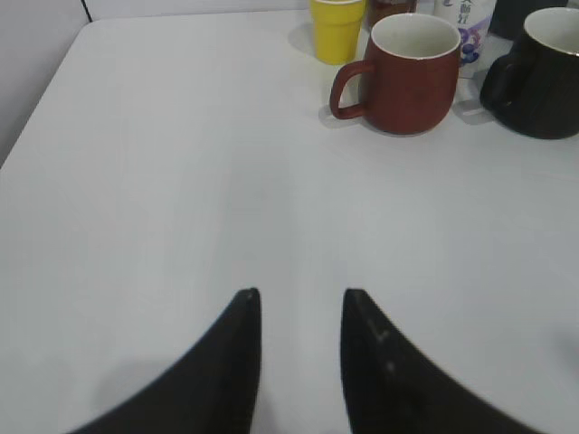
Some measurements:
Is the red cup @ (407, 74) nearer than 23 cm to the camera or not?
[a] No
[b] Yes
[a]
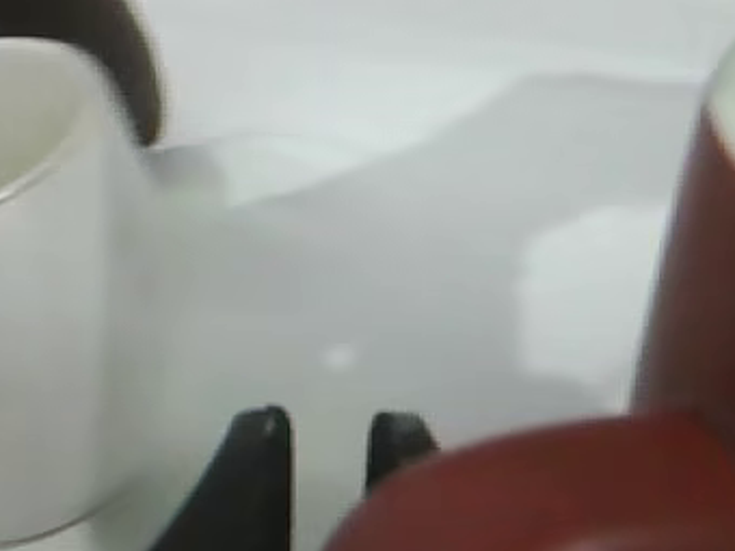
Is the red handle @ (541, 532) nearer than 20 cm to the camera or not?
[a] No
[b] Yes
[b]
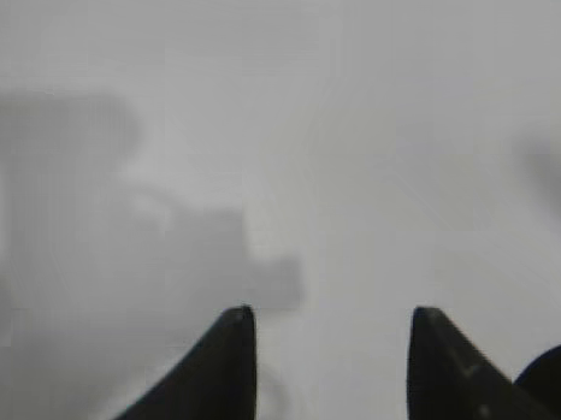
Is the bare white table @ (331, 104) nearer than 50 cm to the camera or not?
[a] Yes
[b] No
[a]
